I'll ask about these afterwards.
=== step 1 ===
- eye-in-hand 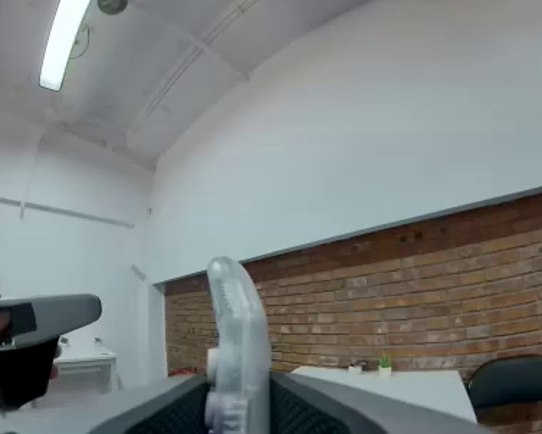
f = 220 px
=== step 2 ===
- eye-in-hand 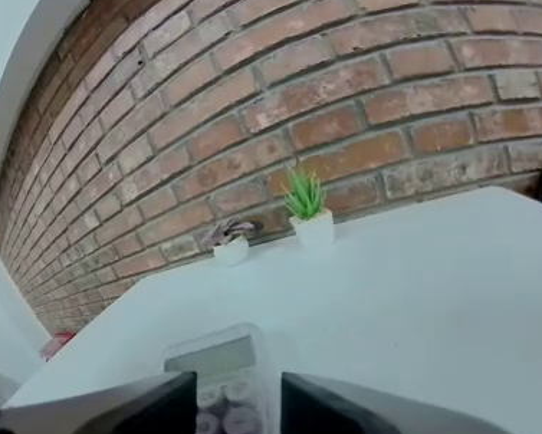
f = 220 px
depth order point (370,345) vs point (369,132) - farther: point (369,132)
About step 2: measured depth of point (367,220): 34 centimeters
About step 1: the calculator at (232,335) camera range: 9 centimeters
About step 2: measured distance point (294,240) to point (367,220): 12 centimeters
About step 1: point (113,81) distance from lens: 170 centimeters
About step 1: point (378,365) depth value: 84 centimeters
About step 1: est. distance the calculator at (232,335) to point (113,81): 261 centimeters
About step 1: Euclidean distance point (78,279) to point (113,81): 200 centimeters
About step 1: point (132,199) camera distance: 235 centimeters
